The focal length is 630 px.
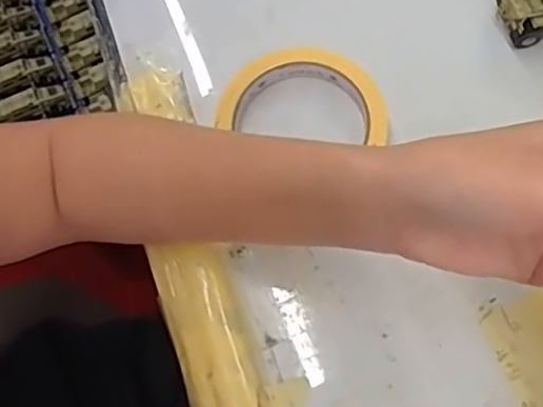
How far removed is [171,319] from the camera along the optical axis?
36.0 cm

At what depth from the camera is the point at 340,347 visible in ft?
1.133

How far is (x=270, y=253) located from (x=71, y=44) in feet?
1.474

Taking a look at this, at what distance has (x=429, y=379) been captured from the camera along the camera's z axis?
0.336 m

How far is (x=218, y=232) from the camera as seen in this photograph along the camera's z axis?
0.311 meters

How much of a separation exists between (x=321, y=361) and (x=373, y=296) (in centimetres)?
4.3

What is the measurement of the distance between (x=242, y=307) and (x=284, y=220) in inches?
3.66

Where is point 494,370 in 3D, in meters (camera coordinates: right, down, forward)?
(0.115, 0.084, 0.334)

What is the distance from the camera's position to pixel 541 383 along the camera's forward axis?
12.92 inches

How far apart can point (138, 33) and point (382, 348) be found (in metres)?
0.243

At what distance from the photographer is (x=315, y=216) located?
26.2 centimetres

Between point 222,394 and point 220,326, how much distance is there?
33mm

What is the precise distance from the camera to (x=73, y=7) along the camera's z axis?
27.79 inches

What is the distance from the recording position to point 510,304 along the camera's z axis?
1.113 feet

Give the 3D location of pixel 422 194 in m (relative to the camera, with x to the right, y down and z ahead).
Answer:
(0.053, -0.004, 0.218)

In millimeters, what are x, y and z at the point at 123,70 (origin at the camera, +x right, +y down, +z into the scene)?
(-94, -86, 404)

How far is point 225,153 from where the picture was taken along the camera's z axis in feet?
0.954

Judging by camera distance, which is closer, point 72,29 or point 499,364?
point 499,364

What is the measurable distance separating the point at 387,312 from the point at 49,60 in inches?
19.99
